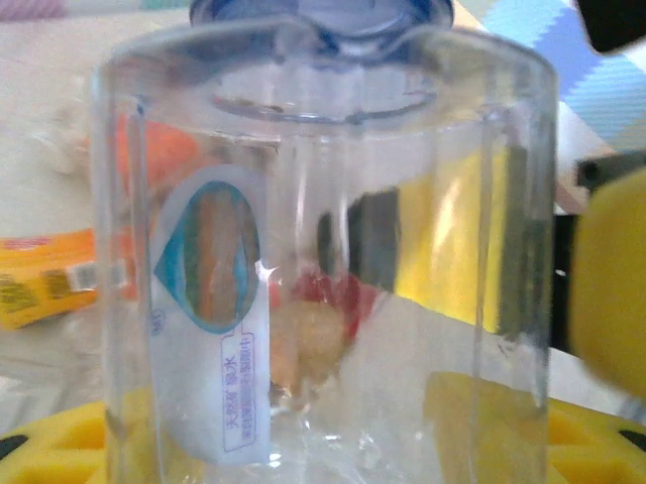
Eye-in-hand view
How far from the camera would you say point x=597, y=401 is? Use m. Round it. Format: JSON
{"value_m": 0.42}
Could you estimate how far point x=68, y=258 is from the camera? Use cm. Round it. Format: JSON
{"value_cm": 26}
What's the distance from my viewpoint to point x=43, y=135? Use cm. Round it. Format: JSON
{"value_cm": 31}
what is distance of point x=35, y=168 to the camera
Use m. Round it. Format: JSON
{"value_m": 0.34}
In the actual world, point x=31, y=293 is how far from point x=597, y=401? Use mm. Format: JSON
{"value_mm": 530}
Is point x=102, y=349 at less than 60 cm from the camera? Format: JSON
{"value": true}
